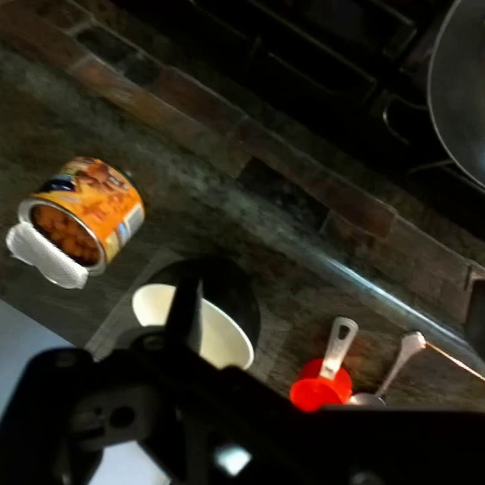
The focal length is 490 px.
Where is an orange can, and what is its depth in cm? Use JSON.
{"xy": [100, 203], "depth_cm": 39.5}
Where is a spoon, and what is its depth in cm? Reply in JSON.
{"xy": [399, 362], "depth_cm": 43.2}
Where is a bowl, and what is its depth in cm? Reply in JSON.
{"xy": [228, 340], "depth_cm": 42.7}
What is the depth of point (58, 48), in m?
0.502
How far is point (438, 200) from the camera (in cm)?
50.3
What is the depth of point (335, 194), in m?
0.525
